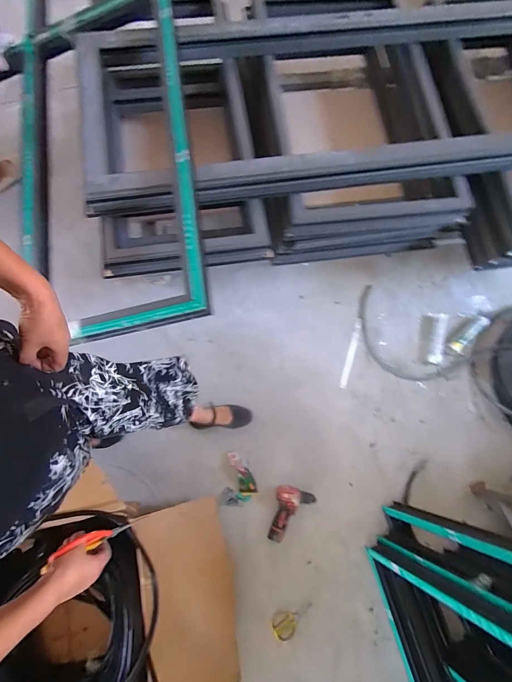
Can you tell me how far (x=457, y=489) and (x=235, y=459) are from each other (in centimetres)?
91.4

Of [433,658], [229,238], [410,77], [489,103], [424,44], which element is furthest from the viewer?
[489,103]

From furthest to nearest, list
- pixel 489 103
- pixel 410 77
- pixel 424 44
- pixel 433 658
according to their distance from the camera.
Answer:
pixel 489 103, pixel 410 77, pixel 424 44, pixel 433 658

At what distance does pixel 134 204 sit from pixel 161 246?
0.172 metres

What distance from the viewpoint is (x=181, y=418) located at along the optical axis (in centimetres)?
99.0

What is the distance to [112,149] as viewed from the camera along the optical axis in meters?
1.409

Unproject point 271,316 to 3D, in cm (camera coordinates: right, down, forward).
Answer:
(6.0, -11.0, 149.6)

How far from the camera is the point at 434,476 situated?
1.387 metres

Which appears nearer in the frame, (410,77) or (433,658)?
(433,658)

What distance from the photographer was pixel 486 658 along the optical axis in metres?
1.180

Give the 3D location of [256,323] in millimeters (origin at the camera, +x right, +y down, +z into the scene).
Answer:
(-9, -79, 1478)

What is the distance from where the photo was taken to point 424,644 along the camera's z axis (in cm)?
132.4

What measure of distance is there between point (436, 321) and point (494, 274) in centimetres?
38.4

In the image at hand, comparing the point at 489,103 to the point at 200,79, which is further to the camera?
the point at 489,103

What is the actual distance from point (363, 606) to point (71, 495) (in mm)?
1139

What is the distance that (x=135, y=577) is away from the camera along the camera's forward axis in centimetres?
102.0

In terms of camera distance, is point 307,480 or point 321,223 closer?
point 321,223

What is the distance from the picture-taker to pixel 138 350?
1370mm

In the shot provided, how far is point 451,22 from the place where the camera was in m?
1.351

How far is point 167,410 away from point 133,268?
474 mm

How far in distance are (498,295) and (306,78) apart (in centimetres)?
134.4

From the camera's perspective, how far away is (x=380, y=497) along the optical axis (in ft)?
4.440

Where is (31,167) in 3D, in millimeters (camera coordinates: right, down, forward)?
(-1258, -962, 1729)
